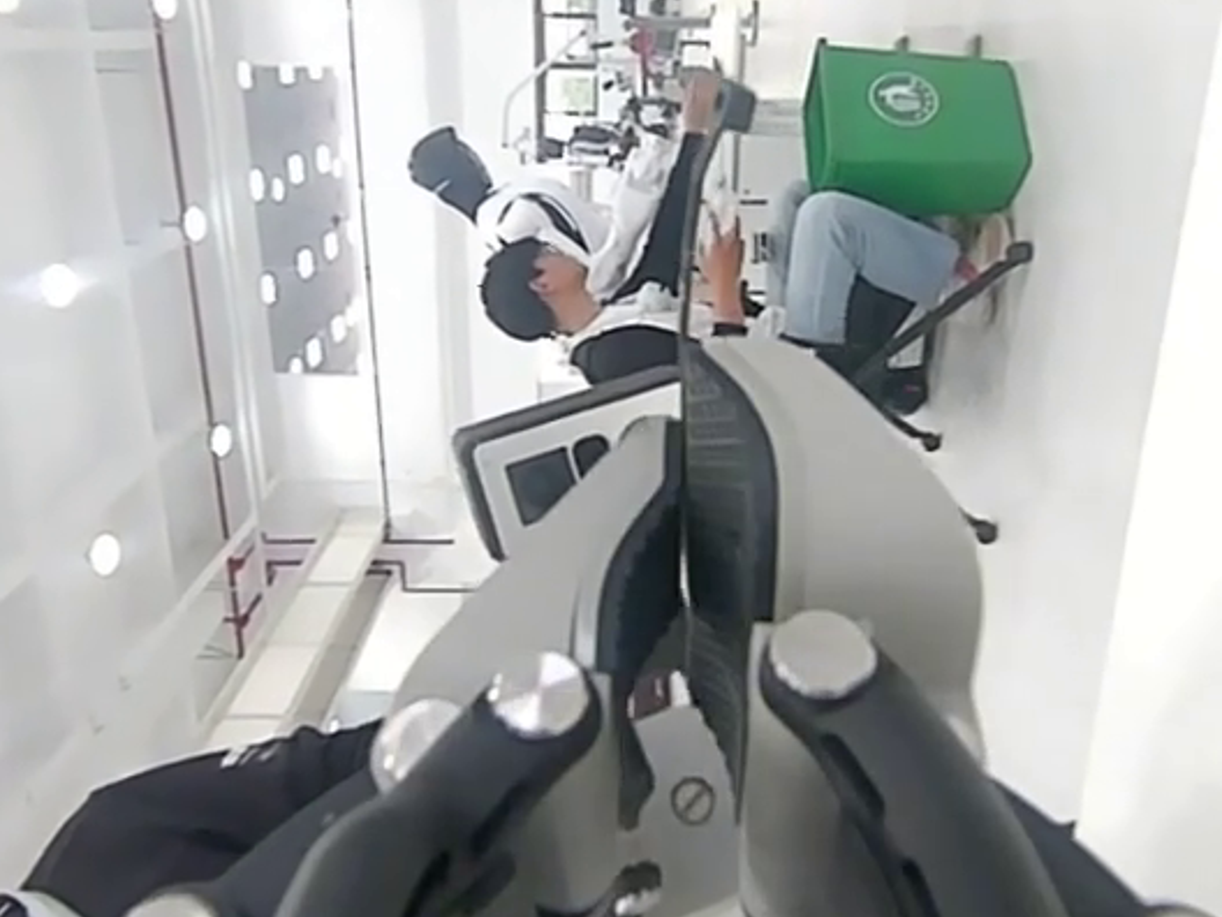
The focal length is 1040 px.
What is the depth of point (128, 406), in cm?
645.1
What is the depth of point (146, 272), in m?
6.819
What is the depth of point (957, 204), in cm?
231.0
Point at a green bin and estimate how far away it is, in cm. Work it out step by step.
Pixel: (922, 133)
Opposite edges: (911, 216), (923, 54)
Size in pixels = sqrt((923 - 911)^2 + (216 - 54)^2) = 162 px
Physical size: about 37.7 cm
Depth = focal length * physical size / size in pixels = 1040 * 37.7 / 162 = 242.0 cm
